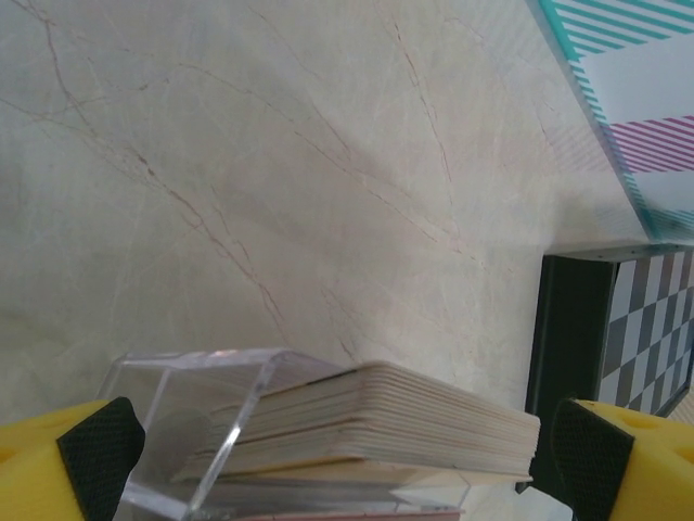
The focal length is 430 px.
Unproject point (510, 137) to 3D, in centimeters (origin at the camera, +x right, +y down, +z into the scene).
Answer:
(9.7, -7.2, 24.3)

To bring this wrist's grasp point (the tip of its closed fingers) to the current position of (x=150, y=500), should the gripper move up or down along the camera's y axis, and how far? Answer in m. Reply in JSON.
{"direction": "down", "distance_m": 0.037}

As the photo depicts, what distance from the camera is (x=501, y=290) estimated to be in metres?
0.26

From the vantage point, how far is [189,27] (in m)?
0.12

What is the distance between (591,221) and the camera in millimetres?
346

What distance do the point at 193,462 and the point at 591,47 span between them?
1.114ft

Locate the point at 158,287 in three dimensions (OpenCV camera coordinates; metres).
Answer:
(-0.054, 0.007, 0.125)

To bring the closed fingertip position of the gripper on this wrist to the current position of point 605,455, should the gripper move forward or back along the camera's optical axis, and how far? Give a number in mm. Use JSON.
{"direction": "back", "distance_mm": 17}

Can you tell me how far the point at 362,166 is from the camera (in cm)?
17.2

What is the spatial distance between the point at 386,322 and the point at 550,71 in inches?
7.78

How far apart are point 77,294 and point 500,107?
8.62 inches

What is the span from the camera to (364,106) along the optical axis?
0.17 metres

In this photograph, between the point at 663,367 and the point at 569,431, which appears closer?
the point at 569,431

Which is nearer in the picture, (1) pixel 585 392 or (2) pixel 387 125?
(2) pixel 387 125

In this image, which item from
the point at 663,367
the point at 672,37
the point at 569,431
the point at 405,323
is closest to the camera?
the point at 569,431

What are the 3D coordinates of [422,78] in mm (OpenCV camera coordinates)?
(36, -81, 188)

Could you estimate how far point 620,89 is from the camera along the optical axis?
31.6cm

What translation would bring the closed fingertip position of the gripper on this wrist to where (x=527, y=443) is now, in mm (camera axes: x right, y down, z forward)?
(53, 17, 29)

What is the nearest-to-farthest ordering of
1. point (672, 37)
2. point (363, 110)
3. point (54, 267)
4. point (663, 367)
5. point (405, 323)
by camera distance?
point (54, 267)
point (363, 110)
point (405, 323)
point (672, 37)
point (663, 367)

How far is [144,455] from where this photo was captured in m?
0.13

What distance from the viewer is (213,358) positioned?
13.9 cm

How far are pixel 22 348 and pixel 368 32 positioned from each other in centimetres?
15.5

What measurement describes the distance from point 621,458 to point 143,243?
12.1 cm

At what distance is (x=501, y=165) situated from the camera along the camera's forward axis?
24.1 centimetres

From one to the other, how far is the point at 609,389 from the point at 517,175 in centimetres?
17.3

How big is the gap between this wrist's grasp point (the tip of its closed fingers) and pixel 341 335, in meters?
0.08
